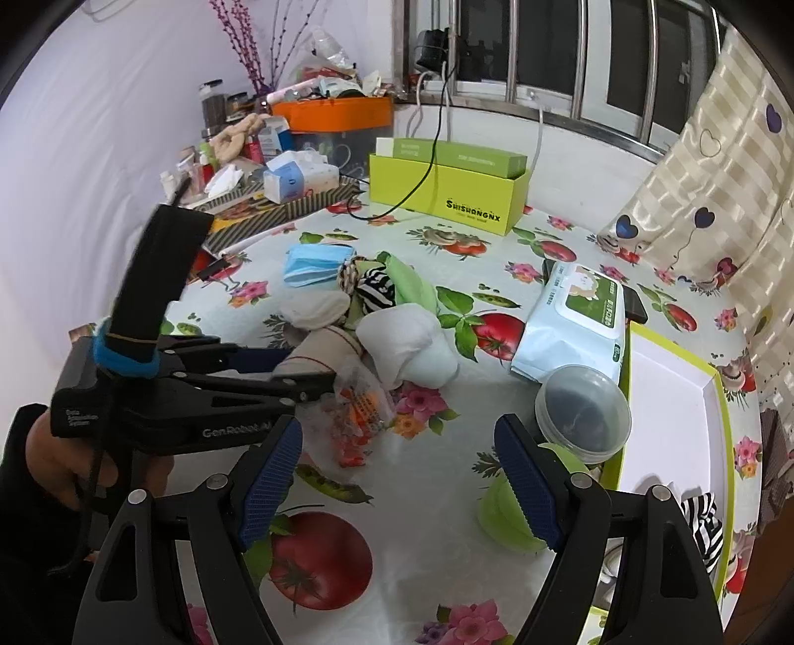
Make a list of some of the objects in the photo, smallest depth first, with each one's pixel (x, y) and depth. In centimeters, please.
1. clear plastic container: [579, 409]; 16.5 cm
2. clear plastic snack bag: [345, 422]; 18.9 cm
3. white sock: [407, 341]; 21.3 cm
4. white wet wipes pack: [578, 318]; 21.4 cm
5. white sock: [309, 309]; 22.7 cm
6. black and white striped cloth: [376, 290]; 24.8 cm
7. black smartphone: [635, 310]; 31.5 cm
8. blue face mask: [307, 264]; 34.4 cm
9. yellow-green cardboard box: [490, 203]; 43.0 cm
10. tissue pack: [291, 175]; 50.7 cm
11. orange lidded storage box: [346, 131]; 53.8 cm
12. clear plastic container: [350, 151]; 61.5 cm

